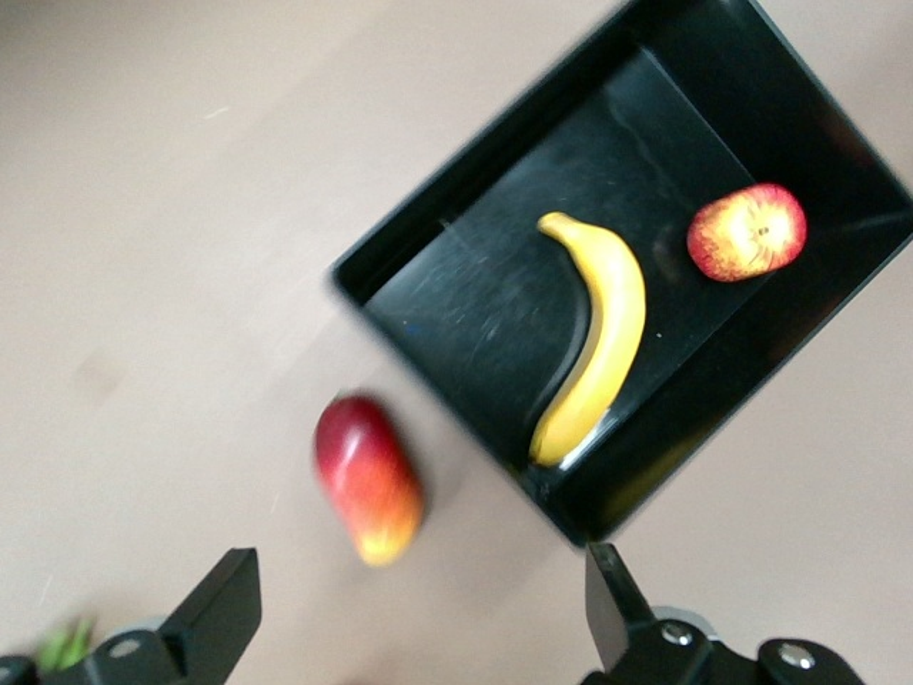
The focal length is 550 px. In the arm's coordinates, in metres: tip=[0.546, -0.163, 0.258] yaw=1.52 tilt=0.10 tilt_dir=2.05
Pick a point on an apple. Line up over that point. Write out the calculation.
Apple: at (746, 234)
Going straight down, the gripper lands at: (419, 415)
Error right in the image ≈ 0.230 m
Error up in the image ≈ 0.128 m
Image right, in the arm's axes = (cos(yaw), sin(yaw)) = (cos(1.52), sin(1.52)) = (0.051, 0.999)
Image up, in the arm's axes = (-sin(yaw), cos(yaw)) = (-0.999, 0.051)
Move = error right · image right + error up · image up = 0.230 · (0.051, 0.999) + 0.128 · (-0.999, 0.051) = (-0.116, 0.236) m
New position = tip + move = (0.546, -0.163) + (-0.116, 0.236) = (0.430, 0.073) m
Distance to move = √((-0.116)² + 0.236²) = 0.263 m
Lined up already (within 0.02 m)? 0.263 ≥ 0.02, so no
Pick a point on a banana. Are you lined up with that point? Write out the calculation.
Banana: at (604, 257)
Going straight down, the gripper lands at: (419, 415)
Error right in the image ≈ 0.137 m
Error up in the image ≈ 0.117 m
Image right, in the arm's axes = (cos(yaw), sin(yaw)) = (cos(1.52), sin(1.52)) = (0.051, 0.999)
Image up, in the arm's axes = (-sin(yaw), cos(yaw)) = (-0.999, 0.051)
Move = error right · image right + error up · image up = 0.137 · (0.051, 0.999) + 0.117 · (-0.999, 0.051) = (-0.110, 0.143) m
New position = tip + move = (0.546, -0.163) + (-0.110, 0.143) = (0.436, -0.020) m
Distance to move = √((-0.110)² + 0.143²) = 0.180 m
Lined up (within 0.02 m)? 0.180 ≥ 0.02, so no
